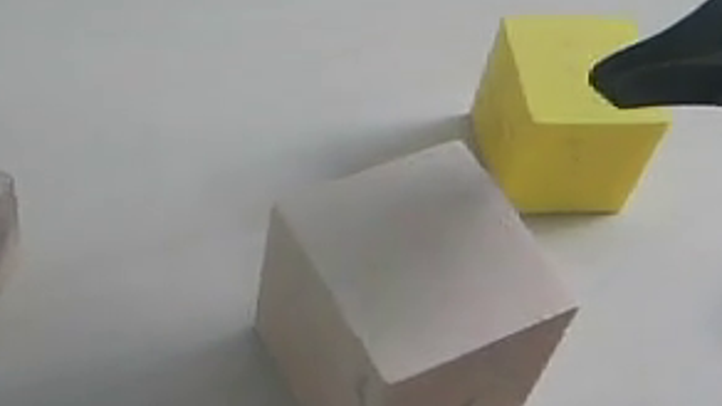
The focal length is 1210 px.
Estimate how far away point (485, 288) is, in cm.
41.0
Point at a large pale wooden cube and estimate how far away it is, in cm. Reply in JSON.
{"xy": [414, 308], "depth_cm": 39.9}
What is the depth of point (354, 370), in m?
0.40
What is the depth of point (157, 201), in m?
0.50
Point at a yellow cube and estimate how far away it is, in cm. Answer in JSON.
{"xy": [562, 152], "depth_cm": 49.9}
